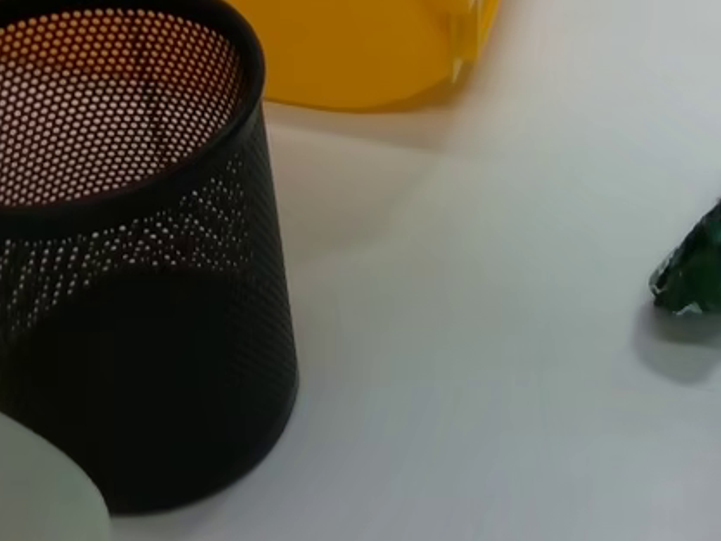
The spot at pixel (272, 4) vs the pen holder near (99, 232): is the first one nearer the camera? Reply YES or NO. NO
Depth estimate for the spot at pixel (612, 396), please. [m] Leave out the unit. 0.284
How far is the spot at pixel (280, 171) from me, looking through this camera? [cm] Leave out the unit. 35.3
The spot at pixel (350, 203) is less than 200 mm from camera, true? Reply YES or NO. NO
